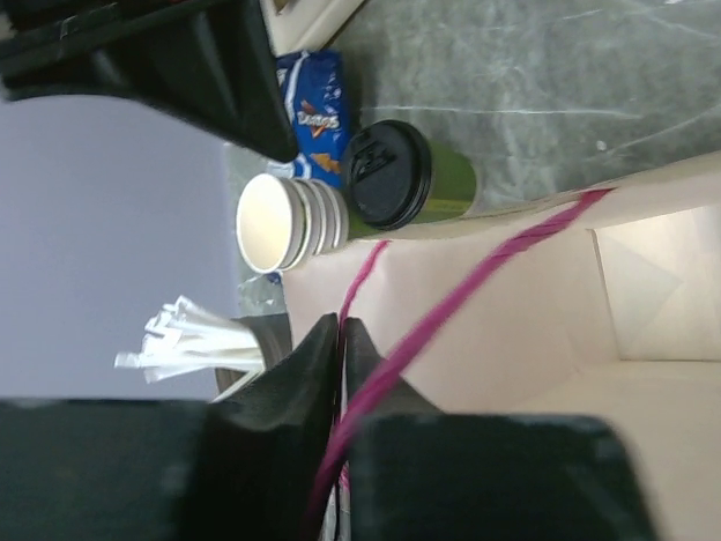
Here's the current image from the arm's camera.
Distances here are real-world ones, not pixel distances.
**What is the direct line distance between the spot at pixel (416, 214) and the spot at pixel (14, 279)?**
Looks like 50.4 cm.

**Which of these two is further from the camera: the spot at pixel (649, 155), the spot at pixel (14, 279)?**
It would be the spot at pixel (14, 279).

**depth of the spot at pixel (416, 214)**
I'd estimate 35.9 cm.

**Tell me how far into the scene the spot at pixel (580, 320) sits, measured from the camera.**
It's about 30.7 cm away.

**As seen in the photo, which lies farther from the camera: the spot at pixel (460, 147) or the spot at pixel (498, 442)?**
The spot at pixel (460, 147), I'd say.

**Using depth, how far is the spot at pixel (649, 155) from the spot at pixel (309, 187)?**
It's about 27.3 cm.

